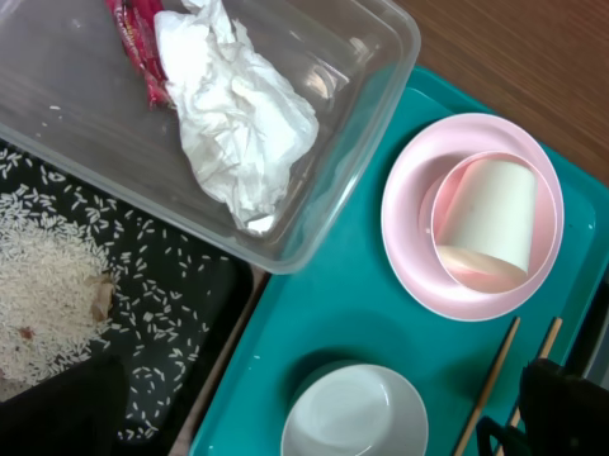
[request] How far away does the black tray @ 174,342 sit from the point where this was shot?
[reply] ~330 mm
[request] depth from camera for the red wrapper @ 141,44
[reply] ~286 mm
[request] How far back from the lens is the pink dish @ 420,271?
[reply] ~359 mm
